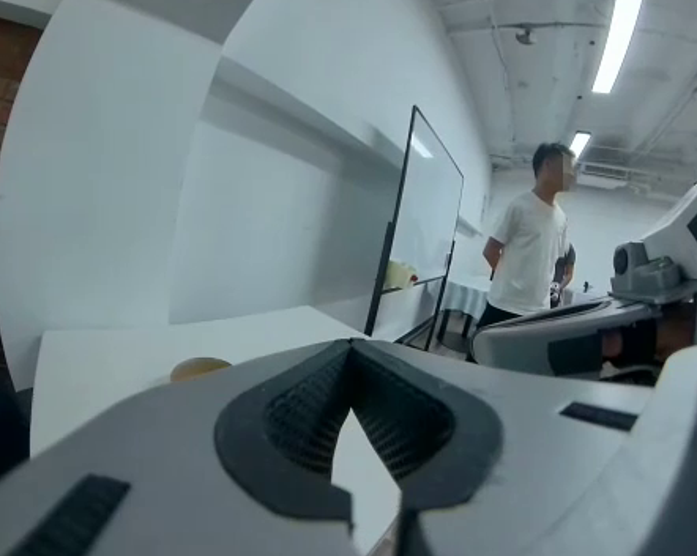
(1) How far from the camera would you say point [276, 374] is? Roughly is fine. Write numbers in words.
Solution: seventy-eight millimetres
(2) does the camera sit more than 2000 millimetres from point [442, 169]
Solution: no
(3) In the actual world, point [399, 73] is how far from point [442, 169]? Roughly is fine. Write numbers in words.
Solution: six hundred twenty-five millimetres
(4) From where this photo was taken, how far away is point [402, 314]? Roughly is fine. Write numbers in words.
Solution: two thousand one hundred ninety-two millimetres
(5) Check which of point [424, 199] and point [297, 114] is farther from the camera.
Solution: point [424, 199]
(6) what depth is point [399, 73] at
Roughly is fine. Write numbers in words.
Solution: nine hundred fifty-three millimetres
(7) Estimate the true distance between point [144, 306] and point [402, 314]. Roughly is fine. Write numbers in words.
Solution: two thousand three millimetres
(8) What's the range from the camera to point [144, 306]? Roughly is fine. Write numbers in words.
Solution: four hundred fifty millimetres
